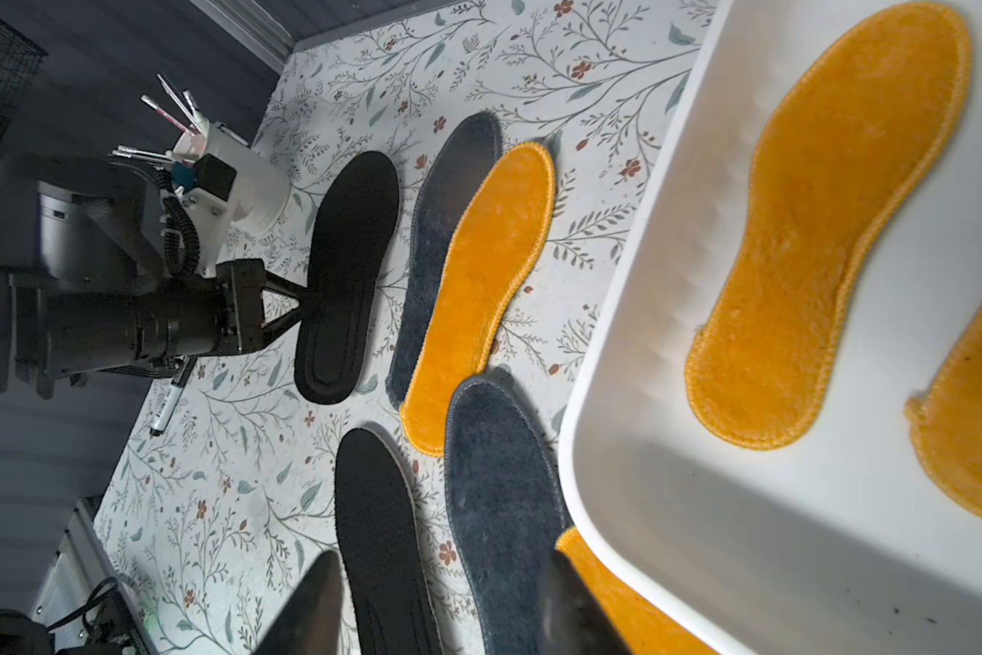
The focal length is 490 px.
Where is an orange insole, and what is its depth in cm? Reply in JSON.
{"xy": [502, 229], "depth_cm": 38.4}
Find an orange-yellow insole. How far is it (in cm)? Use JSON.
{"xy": [857, 132], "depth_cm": 25.5}
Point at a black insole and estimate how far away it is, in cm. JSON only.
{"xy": [357, 214], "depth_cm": 50.8}
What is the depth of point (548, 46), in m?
0.430
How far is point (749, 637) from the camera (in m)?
0.183
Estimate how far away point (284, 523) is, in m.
0.442
